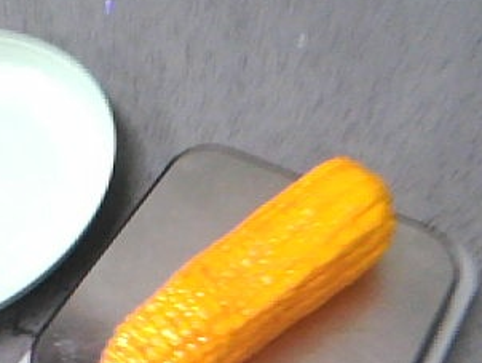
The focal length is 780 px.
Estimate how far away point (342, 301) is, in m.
0.311
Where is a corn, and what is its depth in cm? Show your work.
Position in the image: (326, 229)
Edges: (205, 249), (272, 337)
Apparent span = √((272 − 205)² + (337 − 249)²) = 111 px
Real span ≈ 4.0 cm
Distance from the camera = focal length × real span / apparent span = 780 × 4.0 / 111 = 28.1 cm
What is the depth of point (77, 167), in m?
0.396
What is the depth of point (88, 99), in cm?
41.1
